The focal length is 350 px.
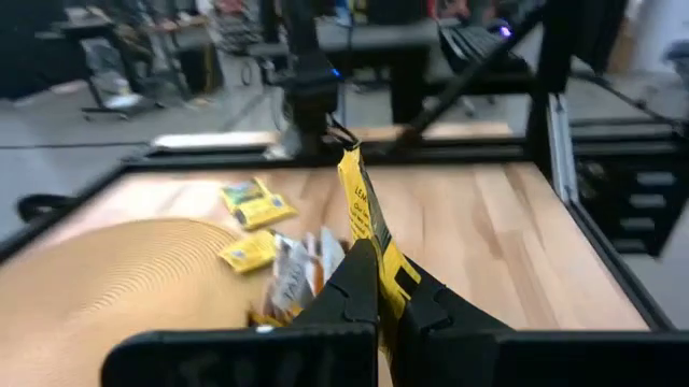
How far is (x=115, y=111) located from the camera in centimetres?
388.5

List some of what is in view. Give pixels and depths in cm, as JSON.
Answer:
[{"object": "yellow tea sachet", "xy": [362, 210], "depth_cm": 11.0}]

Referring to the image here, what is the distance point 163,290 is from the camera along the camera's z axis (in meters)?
0.38

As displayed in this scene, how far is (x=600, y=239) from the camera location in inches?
15.23

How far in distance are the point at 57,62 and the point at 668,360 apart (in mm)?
5313

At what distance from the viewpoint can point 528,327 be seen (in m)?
0.30

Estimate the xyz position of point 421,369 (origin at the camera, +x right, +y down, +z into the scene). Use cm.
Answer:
(1.3, 3.2, 6.3)

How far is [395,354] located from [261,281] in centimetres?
32.5

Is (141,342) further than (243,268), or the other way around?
(243,268)

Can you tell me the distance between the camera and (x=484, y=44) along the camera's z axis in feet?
2.86

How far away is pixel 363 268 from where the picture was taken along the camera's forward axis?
85mm

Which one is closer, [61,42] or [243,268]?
[243,268]

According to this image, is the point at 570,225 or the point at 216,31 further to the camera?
the point at 216,31

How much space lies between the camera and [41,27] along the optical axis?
3.70 meters

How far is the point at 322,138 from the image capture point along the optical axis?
596 mm

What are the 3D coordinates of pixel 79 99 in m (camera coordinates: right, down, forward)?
(-3.499, -1.270, 4.496)

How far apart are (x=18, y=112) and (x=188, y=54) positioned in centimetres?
248.0

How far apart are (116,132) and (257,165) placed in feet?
11.92
